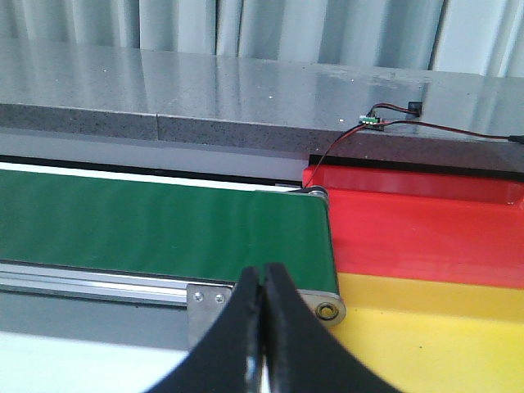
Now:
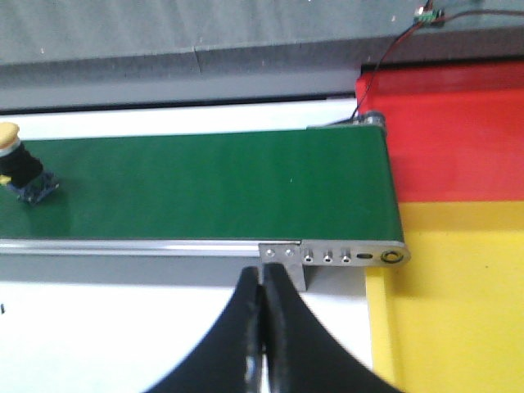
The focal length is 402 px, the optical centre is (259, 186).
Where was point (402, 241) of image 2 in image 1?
[338, 294]
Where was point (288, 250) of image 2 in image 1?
[219, 295]
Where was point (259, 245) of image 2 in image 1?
[188, 285]
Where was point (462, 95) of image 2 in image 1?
[398, 196]
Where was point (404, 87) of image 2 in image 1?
[347, 181]
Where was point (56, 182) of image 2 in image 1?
out of view
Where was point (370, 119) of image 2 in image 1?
[314, 192]
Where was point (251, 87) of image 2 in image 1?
[205, 161]
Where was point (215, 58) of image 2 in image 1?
[175, 127]
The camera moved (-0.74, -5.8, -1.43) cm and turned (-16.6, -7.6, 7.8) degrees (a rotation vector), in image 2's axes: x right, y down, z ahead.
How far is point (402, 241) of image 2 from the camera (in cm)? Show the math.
Match in image 1: (338, 294)
Lens distortion: small
With the camera's turn undone = (338, 294) rotated by (16.6, 7.6, -7.8) degrees = (398, 162)
Shift in y = 162 - 241 = -79 px
Pixels from centre = 162 - 186 = -24 px
Depth = (focal length * move down - pixels from centre * move ahead) / shift = (402 * (-5.8) - (-24) * (-1.43)) / (-79) = (-2331.6 - 34.32) / (-79) = -2365.92 / (-79) = 29.9 cm
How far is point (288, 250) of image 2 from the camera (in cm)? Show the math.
Match in image 1: (219, 295)
Lens distortion: small
With the camera's turn undone = (219, 295) rotated by (16.6, 7.6, -7.8) degrees = (280, 177)
Shift in y = 177 - 250 = -73 px
Pixels from centre = 177 - 186 = -9 px
Depth = (focal length * move down - pixels from centre * move ahead) / shift = (402 * (-5.8) - (-9) * (-1.43)) / (-73) = (-2331.6 - 12.87) / (-73) = -2344.47 / (-73) = 32.1 cm
